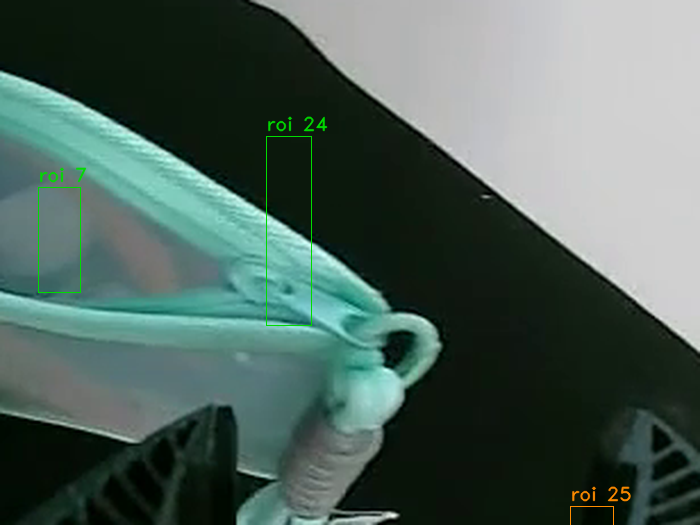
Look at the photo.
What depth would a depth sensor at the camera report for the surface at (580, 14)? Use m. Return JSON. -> {"value_m": 0.39}
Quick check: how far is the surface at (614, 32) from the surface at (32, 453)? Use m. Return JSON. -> {"value_m": 0.27}
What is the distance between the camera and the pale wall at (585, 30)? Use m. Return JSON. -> {"value_m": 0.40}
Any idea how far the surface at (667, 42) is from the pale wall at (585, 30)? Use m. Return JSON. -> {"value_m": 0.03}
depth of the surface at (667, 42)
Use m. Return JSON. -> {"value_m": 0.38}
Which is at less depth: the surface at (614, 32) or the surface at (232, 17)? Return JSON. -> {"value": "surface at (614, 32)"}
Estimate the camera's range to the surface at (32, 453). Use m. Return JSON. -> {"value_m": 0.38}
